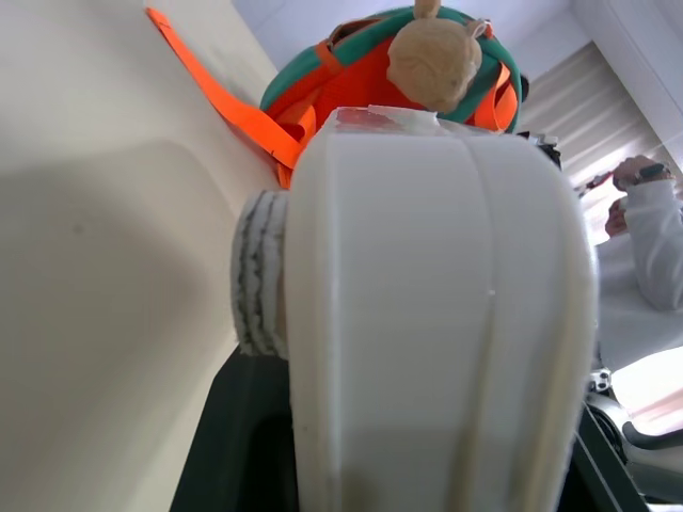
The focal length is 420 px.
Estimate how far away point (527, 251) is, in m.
0.06
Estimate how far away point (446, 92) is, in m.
0.35
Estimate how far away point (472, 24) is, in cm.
33.5
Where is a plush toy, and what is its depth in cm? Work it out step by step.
Pixel: (434, 52)
Edge pixels: (396, 35), (475, 74)
Apparent size = √((475 - 396)² + (74 - 35)²) = 88 px
True size ≈ 7.4 cm
Distance = focal length · true size / apparent size = 420 · 7.4 / 88 = 35.3 cm
